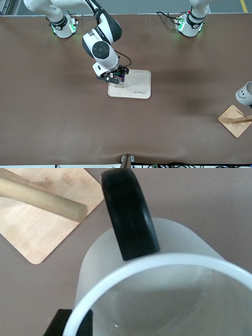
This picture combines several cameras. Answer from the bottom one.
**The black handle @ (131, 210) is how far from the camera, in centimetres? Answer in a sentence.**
The black handle @ (131, 210) sits 12 cm from the camera.

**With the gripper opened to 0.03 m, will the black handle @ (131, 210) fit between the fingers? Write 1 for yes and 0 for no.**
1

